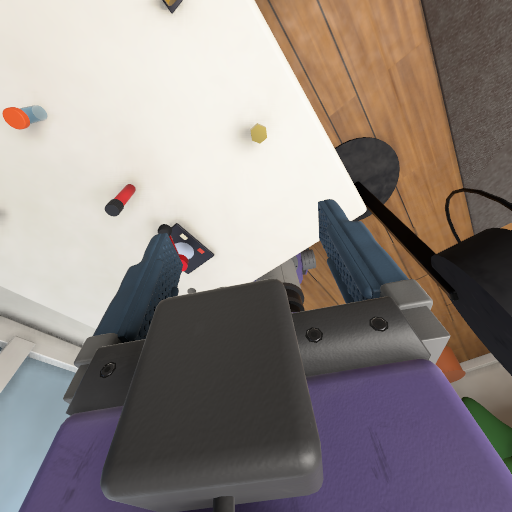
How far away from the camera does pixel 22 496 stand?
710 millimetres

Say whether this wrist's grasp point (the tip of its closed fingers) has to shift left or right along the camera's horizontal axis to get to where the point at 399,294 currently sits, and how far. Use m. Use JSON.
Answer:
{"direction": "right", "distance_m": 0.055}

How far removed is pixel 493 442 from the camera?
168.2 centimetres

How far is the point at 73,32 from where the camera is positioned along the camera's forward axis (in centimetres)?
28.2

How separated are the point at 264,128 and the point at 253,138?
0.019 m

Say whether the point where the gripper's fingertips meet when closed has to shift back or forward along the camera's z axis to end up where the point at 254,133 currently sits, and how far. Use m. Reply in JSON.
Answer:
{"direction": "forward", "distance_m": 0.164}

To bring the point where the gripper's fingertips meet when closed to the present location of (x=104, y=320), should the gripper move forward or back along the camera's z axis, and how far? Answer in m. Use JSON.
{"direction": "back", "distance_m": 0.057}

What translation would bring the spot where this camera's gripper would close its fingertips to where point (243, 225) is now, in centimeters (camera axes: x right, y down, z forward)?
(-1.7, -4.5, 30.2)

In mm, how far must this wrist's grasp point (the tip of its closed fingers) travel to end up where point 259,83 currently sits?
275

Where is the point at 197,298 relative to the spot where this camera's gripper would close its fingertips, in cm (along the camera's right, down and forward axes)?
(-0.7, 2.3, -10.2)

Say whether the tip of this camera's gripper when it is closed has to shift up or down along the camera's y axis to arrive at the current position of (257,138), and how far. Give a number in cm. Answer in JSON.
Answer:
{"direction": "up", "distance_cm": 14.5}

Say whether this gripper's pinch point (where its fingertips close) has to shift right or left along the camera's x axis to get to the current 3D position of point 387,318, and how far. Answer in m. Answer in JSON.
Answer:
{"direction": "right", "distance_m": 0.043}

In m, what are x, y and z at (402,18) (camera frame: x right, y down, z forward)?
(0.516, -0.836, 0.848)

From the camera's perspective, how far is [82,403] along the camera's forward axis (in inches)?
2.54

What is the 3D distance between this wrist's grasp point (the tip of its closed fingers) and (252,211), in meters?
0.293

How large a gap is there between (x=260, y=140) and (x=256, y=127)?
17mm

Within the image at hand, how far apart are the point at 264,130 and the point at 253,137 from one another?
0.67 inches

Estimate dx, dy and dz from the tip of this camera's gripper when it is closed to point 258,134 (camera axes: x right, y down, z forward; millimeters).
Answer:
(10, -149, 165)

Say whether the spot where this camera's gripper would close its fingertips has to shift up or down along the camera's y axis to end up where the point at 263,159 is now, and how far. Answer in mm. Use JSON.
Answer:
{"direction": "up", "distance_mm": 141}

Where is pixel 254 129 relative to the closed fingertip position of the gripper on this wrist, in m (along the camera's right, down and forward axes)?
(0.005, -0.154, 0.161)
